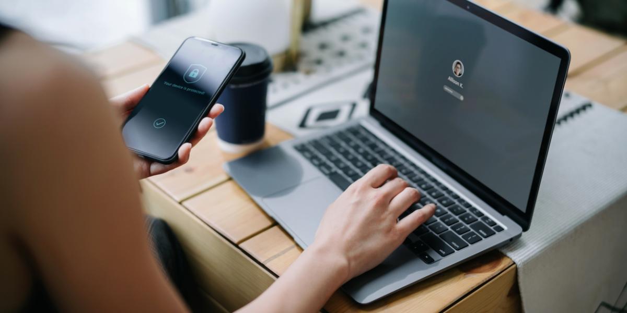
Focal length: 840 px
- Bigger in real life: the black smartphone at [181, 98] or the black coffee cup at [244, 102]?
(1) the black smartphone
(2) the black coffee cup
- (1) the black smartphone
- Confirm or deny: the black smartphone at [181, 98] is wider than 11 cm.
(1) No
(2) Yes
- (1) No
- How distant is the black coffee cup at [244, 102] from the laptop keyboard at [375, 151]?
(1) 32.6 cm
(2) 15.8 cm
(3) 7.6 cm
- (2) 15.8 cm
